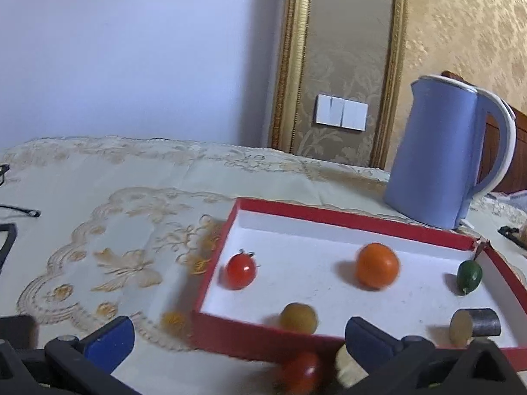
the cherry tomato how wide 2.6 centimetres
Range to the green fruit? 27.2 centimetres
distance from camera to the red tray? 18.8 centimetres
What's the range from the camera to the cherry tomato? 25.3 centimetres
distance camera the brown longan 20.6 centimetres
